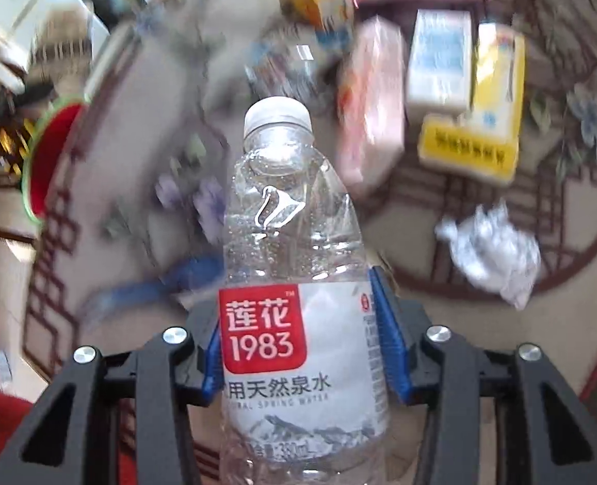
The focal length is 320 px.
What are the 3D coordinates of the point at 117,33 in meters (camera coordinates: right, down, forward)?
(-1.129, -1.207, 1.382)

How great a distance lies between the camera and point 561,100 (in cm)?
21.9

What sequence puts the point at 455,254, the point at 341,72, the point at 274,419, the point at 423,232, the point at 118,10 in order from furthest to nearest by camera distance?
the point at 118,10 → the point at 341,72 → the point at 423,232 → the point at 455,254 → the point at 274,419

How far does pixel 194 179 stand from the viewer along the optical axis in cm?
27.3

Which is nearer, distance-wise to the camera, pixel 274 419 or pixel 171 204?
pixel 274 419

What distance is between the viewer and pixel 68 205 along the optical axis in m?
0.30

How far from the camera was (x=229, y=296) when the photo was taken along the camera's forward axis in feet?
0.29

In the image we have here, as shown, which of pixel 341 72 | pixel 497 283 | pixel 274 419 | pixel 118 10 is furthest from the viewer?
pixel 118 10

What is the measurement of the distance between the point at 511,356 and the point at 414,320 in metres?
0.03

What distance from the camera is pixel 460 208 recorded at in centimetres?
22.9

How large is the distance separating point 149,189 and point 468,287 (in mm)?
294

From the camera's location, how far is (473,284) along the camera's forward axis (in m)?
0.22

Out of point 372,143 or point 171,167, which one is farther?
point 171,167

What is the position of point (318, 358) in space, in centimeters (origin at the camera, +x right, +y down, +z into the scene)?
(0.5, 3.3, 8.6)

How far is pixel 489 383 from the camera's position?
0.224ft

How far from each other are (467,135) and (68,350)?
0.43 metres

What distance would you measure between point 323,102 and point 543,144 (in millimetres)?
214

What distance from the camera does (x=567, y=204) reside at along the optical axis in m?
0.21

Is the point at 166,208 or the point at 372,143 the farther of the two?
the point at 166,208

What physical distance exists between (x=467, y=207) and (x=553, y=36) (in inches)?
10.77

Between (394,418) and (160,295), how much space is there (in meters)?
0.22

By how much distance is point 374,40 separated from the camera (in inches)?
8.31

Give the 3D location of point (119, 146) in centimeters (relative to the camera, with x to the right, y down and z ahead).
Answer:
(-19.8, -9.8, 29.8)
